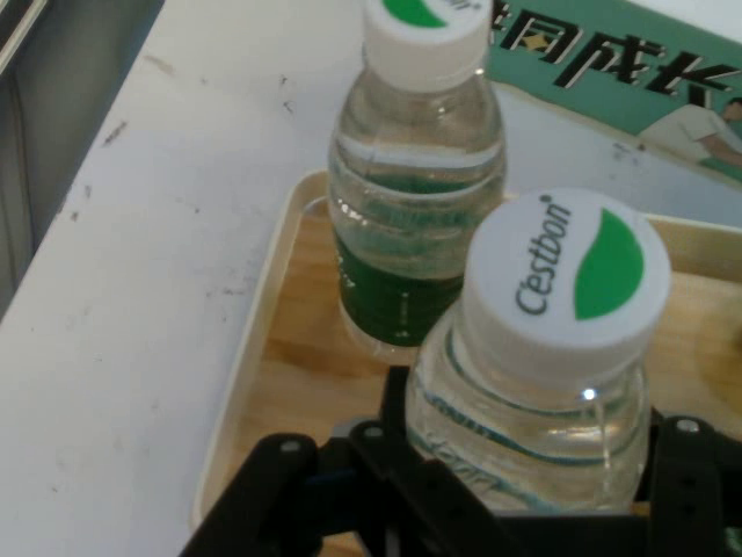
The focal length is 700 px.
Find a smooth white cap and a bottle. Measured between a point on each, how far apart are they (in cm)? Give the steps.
Smooth white cap: pixel (426, 45), depth ≈ 17.0 cm
Bottle: pixel (419, 147), depth ≈ 19.6 cm
Difference in the image plane ≈ 2.0 cm
Depth difference = 19.6 - 17.0 = 2.6 cm
Straight-line distance = √(difference in the image plane² + depth difference²) = √(2.0² + 2.6²) = 3.3 cm
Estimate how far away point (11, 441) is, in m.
0.323
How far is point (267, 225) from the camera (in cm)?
37.3
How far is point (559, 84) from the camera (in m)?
0.389
